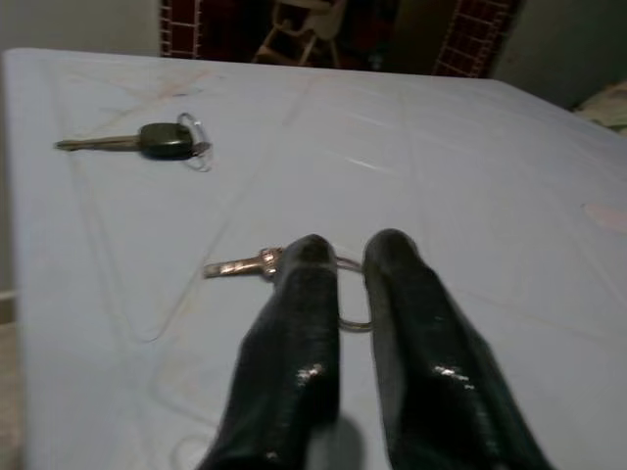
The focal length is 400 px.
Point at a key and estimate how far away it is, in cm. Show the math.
Pixel: (162, 141)
Opposite edges: (61, 141), (193, 141)
Apparent size = 193 - 61 = 132 px
Real size ≈ 7.6 cm
Distance = focal length × real size / apparent size = 400 × 7.6 / 132 = 23.0 cm
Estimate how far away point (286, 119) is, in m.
0.34
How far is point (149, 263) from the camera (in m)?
0.17
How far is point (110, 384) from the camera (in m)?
0.12
